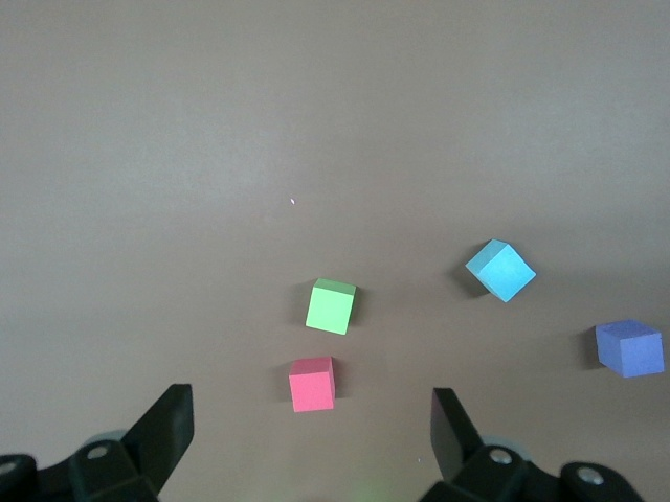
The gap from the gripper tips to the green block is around 16.4 inches.
